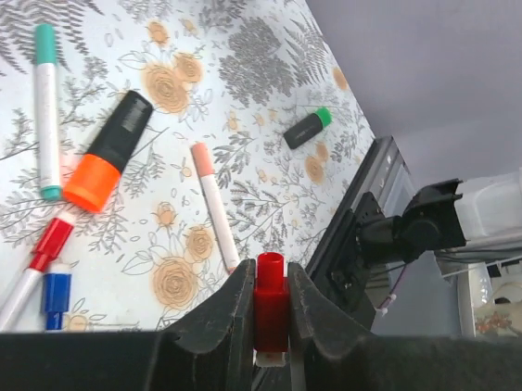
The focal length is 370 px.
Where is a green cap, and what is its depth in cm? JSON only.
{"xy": [44, 31], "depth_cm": 24.4}
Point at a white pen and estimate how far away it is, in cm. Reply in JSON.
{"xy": [47, 116], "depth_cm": 23.4}
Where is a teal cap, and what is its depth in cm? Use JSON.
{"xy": [324, 113], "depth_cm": 49.9}
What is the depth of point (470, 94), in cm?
60.4
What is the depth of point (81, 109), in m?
0.26
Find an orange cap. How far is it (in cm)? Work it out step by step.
Pixel: (89, 187)
Opposite edges: (78, 206), (104, 160)
Apparent span = √((104 - 78)² + (206 - 160)²) = 53 px
True span ≈ 3.5 cm
Depth = focal length × true span / apparent span = 370 × 3.5 / 53 = 24.4 cm
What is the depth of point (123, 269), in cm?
25.8
